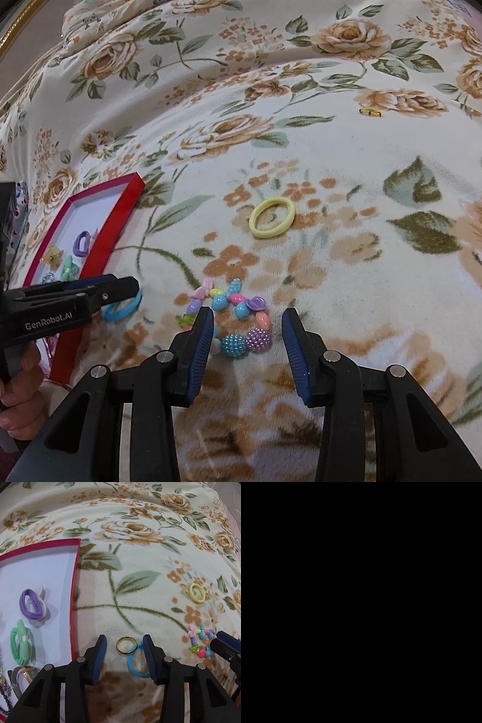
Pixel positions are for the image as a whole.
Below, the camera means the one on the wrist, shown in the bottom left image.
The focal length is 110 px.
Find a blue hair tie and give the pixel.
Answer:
(137, 663)

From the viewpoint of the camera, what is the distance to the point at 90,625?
4.99 inches

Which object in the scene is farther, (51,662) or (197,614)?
(197,614)

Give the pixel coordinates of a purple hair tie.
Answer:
(32, 604)

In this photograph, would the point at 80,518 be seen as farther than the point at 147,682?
Yes

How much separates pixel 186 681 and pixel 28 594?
0.190 m

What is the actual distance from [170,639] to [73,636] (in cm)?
11.4

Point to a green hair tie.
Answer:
(22, 645)

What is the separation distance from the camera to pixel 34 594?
0.118 m

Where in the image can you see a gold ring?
(126, 645)

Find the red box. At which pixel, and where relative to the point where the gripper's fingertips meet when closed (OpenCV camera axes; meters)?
(73, 578), offset (-0.060, -0.070, -0.004)

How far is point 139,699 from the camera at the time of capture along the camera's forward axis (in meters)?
0.088

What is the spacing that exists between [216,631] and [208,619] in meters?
0.026

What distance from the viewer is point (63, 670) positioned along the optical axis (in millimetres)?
67

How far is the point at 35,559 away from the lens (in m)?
0.154

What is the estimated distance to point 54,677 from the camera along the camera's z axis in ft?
0.185

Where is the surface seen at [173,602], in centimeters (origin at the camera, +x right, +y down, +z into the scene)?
(7.7, 0.0, 15.6)

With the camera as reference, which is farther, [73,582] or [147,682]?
[73,582]

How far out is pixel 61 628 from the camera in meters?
0.119

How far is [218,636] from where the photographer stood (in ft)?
0.414

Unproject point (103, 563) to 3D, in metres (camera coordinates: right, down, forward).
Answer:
(-0.028, -0.064, 0.175)

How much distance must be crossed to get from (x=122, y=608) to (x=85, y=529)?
200mm
